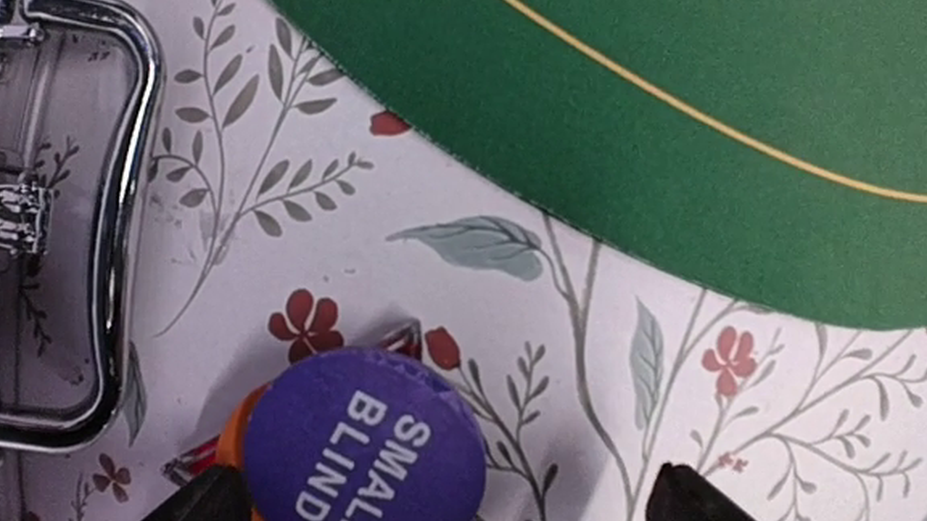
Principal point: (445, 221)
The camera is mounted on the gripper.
State the position of the case handle relative to the fingertips of the gripper as x, y, z values in m, with the camera axes being x right, y up, z backward.
(-0.073, 0.054, -0.010)
